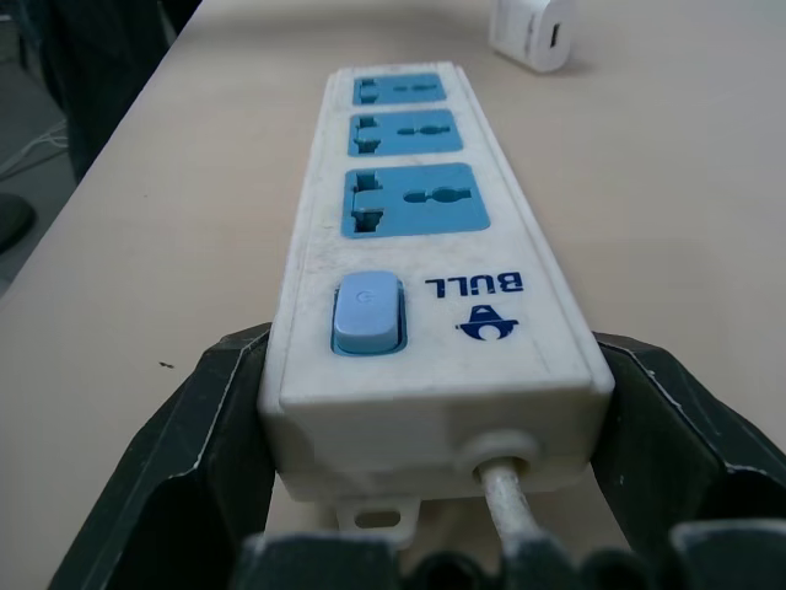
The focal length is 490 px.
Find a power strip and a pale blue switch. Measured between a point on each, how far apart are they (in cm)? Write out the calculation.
Power strip: pixel (432, 349), depth ~ 7.7 cm
Pale blue switch: pixel (366, 320), depth ~ 7.8 cm
Offset in the image plane ~ 1.2 cm
Depth offset = 7.8 - 7.7 = 0.1 cm
Distance = sqrt(offset in the image plane**2 + depth offset**2) = sqrt(1.2**2 + 0.1**2) = 1.2 cm
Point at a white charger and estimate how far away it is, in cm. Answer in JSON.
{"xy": [531, 31], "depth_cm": 25.0}
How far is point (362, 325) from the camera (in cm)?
7.7
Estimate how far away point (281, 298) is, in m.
0.09
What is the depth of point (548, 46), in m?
0.25
